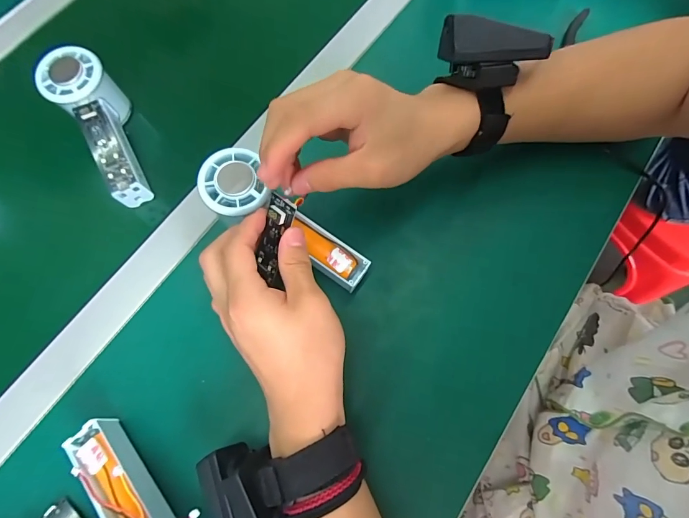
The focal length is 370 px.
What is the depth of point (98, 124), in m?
0.333
